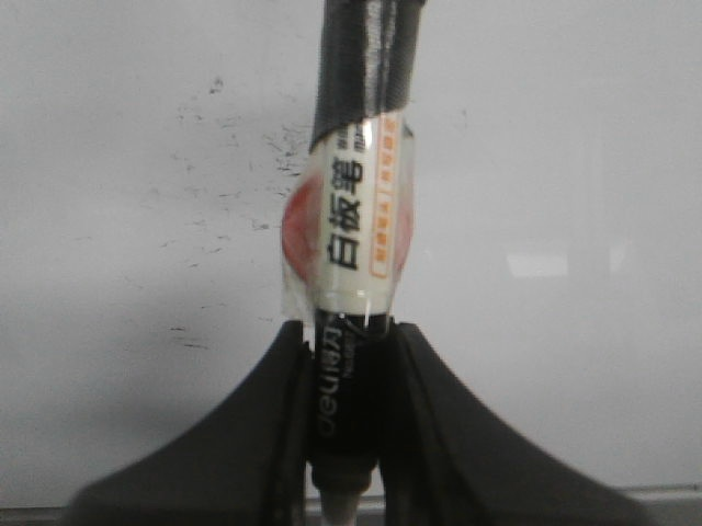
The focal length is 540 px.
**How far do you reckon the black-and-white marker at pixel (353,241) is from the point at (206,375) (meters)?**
0.228 m.

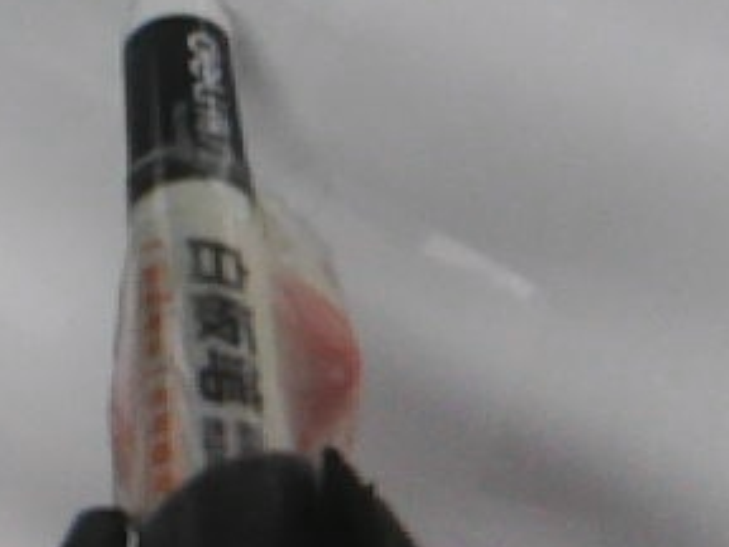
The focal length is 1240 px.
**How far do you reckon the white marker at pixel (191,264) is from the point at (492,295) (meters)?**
0.073 m.

